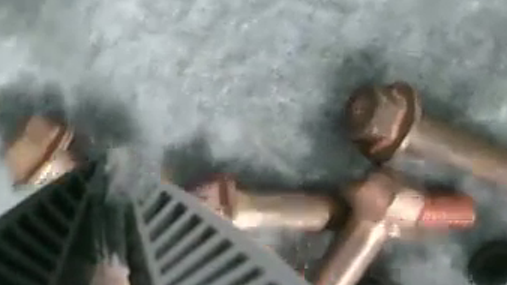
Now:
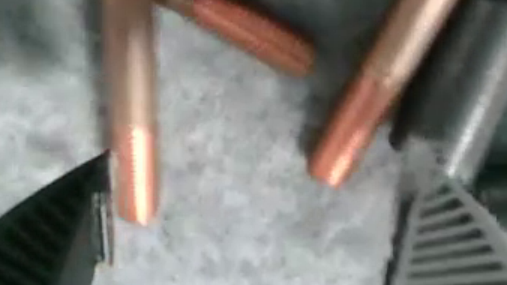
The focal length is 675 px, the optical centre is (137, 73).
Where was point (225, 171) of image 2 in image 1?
out of view
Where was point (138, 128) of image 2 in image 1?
out of view
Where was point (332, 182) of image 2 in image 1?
out of view
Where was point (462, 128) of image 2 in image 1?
out of view
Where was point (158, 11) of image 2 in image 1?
hidden
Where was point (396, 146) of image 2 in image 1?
out of view
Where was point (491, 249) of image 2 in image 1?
on the gripper
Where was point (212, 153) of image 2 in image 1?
out of view
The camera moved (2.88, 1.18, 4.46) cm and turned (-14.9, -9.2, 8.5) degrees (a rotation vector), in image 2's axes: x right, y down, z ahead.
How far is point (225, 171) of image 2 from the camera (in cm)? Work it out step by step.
In image 1: out of view, so can't triangulate
Depth ≈ 14.7 cm
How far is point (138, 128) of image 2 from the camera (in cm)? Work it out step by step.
In image 1: out of view, so can't triangulate
Depth ≈ 13.4 cm
